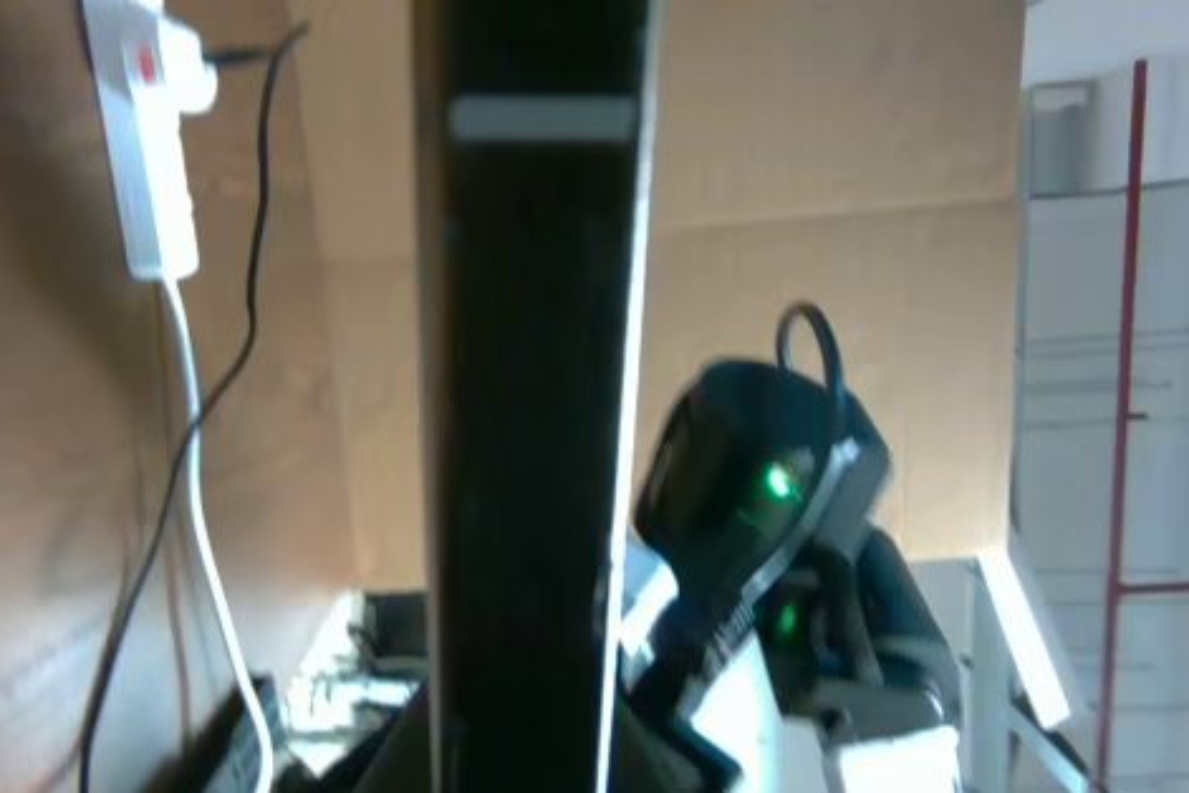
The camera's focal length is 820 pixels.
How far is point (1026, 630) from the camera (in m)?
2.632
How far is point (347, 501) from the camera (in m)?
0.996
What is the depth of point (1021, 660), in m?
2.646
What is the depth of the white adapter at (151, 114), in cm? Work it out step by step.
Actual size ≈ 6.8 cm
Opposite edges: (105, 123), (209, 105)
Size in the image = √((209 - 105)² + (123 - 105)²) = 106 px
Distance from the camera = focal length · actual size / size in the image = 820 · 6.8 / 106 = 52.6 cm
